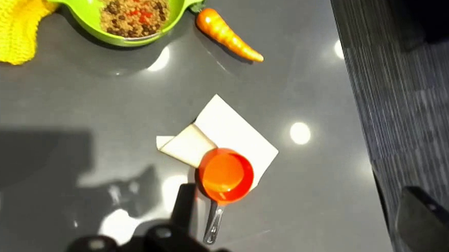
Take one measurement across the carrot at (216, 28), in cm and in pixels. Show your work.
True size ≈ 12.2 cm
Endpoints: (200, 12), (248, 59)
Size in the image = √((248 - 200)² + (59 - 12)²) = 67 px
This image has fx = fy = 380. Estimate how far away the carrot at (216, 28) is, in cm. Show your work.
Depth = focal length · true size / size in the image = 380 · 12.2 / 67 = 69.2 cm
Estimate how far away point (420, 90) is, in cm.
221.9
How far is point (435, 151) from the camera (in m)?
2.206
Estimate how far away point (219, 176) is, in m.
0.656
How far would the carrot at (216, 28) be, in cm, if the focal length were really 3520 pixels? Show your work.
Depth = focal length · true size / size in the image = 3520 · 12.2 / 67 = 641.0 cm
